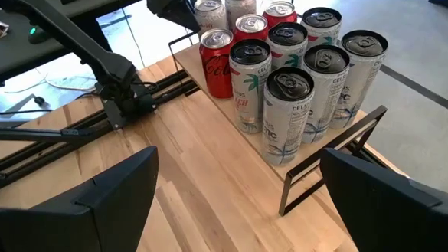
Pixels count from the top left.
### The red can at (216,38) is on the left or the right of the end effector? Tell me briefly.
The red can at (216,38) is positioned to the gripper's left.

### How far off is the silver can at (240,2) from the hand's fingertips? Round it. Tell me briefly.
Measured from the fingertips, the silver can at (240,2) is 45 cm away.

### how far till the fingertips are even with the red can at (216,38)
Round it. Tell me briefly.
To be level with the red can at (216,38), the gripper must still advance 33 cm.

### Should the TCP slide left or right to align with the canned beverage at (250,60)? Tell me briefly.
Measured against the claw, the canned beverage at (250,60) lies right.

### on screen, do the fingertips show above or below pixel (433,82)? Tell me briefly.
In the 2D image, the fingertips are below pixel (433,82).

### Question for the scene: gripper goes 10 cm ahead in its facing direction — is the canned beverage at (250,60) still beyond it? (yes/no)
yes

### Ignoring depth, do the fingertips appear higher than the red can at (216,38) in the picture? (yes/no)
No.

